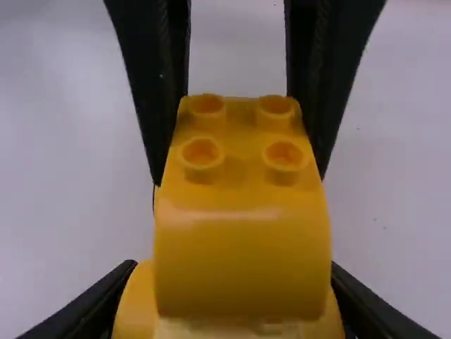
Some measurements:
Looking through the gripper camera, what's the vertical distance between the gripper's aim line and the studded block located at x=239, y=247 (millimeters)? -> 36 millimetres up
Sideways move to line up with the studded block located at x=239, y=247, please. [millimeters] -> 2 millimetres right
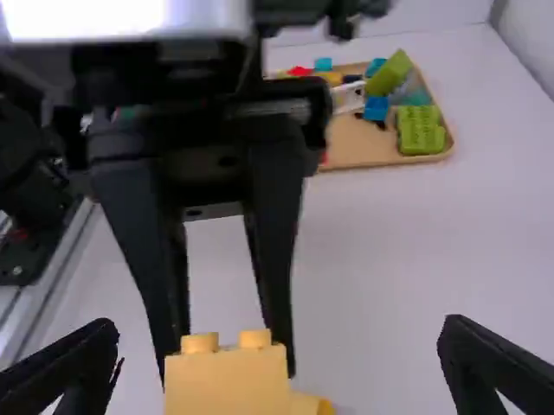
Looking through the gripper camera, what's the vertical distance between the gripper's aim line and the block located at x=227, y=384 (millimeters)? -> 8 millimetres down
Sideways move to line up with the block located at x=227, y=384, please. [millimeters] -> 14 millimetres left
